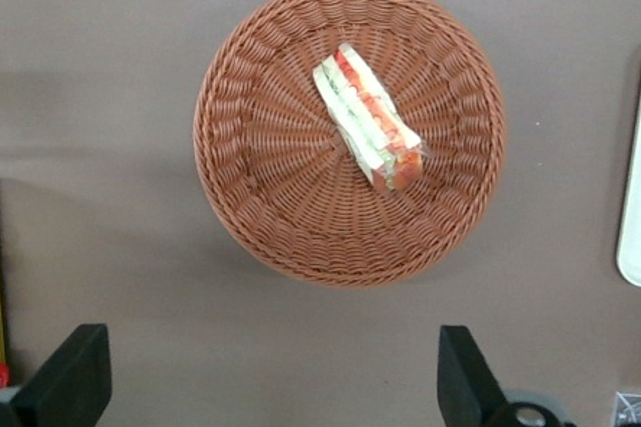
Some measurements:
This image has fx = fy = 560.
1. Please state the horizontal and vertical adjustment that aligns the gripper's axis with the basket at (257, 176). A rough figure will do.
left 5 cm; down 4 cm
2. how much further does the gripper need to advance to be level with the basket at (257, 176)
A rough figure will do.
41 cm
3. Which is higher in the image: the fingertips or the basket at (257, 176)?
the basket at (257, 176)
